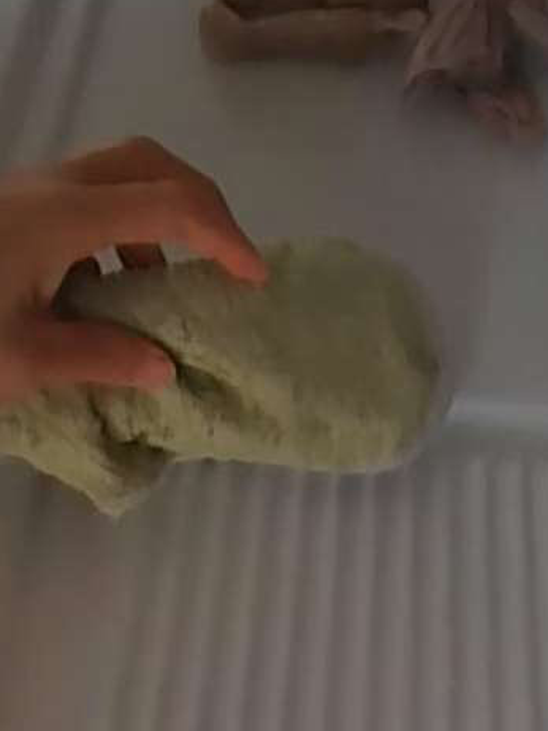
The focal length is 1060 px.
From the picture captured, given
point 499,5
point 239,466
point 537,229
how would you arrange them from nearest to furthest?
point 239,466 → point 499,5 → point 537,229

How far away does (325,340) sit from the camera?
15.44 inches

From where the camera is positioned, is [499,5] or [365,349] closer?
[365,349]

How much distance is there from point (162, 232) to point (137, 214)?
0.034 ft

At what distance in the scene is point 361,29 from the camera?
54.7 cm

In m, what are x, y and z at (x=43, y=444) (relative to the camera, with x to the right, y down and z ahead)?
(-0.077, 0.027, 0.364)

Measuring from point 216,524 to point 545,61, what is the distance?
30.4 cm

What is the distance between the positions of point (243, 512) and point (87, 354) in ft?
0.377

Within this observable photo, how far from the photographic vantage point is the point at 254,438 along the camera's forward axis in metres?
0.387

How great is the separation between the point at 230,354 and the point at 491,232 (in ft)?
1.024

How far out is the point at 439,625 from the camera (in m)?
0.447

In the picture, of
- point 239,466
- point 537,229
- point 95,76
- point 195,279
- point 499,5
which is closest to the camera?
point 195,279

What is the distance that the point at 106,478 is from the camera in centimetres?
37.4

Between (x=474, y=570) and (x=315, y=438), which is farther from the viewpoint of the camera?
(x=474, y=570)

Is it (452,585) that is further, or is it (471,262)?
(471,262)

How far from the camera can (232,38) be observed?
55.0 cm

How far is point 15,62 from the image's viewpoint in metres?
0.956

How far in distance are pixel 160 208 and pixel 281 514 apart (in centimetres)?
15.3

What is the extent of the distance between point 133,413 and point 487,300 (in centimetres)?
36.8

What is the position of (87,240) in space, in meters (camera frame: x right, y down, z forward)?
(-0.058, -0.039, 0.335)

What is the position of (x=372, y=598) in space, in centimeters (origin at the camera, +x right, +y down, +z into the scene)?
(4.2, 9.8, 44.7)

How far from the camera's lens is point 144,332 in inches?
14.32

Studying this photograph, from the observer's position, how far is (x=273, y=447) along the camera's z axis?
39.2cm
